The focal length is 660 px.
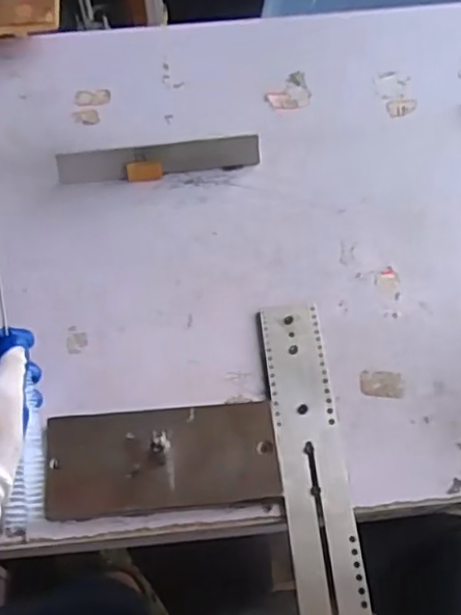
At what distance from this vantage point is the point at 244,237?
24.99 inches

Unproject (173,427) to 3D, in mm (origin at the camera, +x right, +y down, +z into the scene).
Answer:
(-45, 95, 520)

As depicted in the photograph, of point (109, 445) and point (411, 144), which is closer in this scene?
point (109, 445)

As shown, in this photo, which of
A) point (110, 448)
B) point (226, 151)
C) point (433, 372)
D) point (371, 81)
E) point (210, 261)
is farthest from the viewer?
point (371, 81)

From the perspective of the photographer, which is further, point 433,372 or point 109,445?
point 433,372

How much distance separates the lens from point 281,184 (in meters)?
0.676

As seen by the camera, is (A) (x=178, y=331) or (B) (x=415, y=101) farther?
(B) (x=415, y=101)

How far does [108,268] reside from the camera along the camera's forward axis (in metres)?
0.616

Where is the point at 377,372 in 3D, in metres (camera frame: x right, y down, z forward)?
(0.123, 0.055, 0.557)

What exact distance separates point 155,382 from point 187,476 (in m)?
0.086

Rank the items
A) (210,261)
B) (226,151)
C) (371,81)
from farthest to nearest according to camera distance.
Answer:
(371,81), (226,151), (210,261)

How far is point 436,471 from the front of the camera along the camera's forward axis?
20.15 inches

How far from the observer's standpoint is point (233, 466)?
0.507 meters

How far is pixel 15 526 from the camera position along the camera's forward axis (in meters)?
0.479

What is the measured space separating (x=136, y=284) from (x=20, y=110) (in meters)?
0.270

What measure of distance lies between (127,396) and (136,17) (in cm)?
115.6

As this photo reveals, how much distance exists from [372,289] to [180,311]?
17.4 cm

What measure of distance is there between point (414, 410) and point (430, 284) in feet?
0.420

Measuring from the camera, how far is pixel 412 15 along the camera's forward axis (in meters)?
0.845

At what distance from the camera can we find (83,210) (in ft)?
2.131

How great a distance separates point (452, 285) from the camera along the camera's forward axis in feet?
1.988

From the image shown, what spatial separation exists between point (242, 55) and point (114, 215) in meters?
0.276

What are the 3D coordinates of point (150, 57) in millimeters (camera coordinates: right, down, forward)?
(-94, -289, 787)
